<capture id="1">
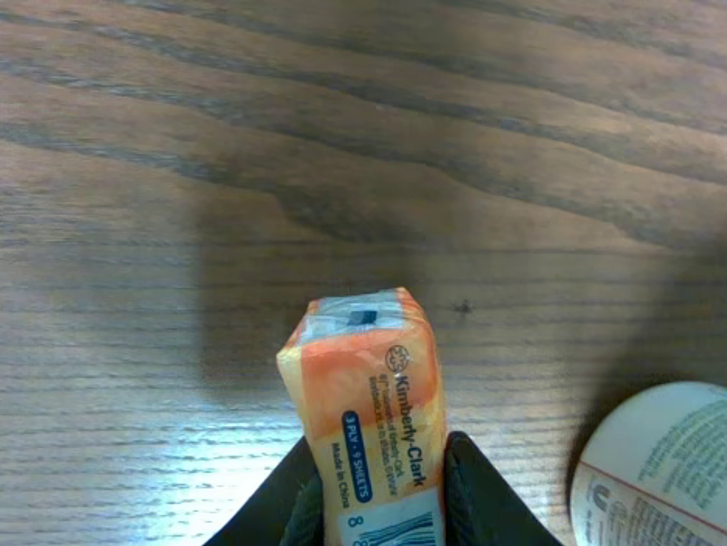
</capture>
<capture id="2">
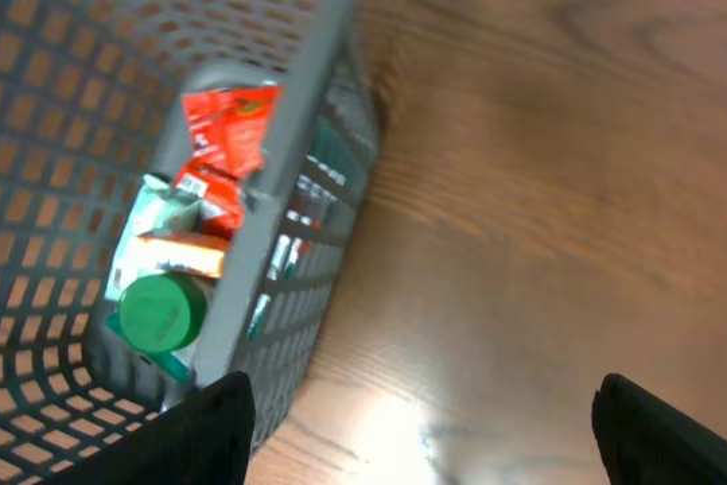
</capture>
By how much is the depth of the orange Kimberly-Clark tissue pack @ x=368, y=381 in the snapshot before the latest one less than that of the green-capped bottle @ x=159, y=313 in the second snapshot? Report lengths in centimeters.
27.4 centimetres

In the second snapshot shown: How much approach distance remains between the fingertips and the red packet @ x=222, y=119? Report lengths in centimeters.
around 36.6 centimetres

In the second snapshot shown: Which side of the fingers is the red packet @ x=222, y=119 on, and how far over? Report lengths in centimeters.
left 19.5 centimetres

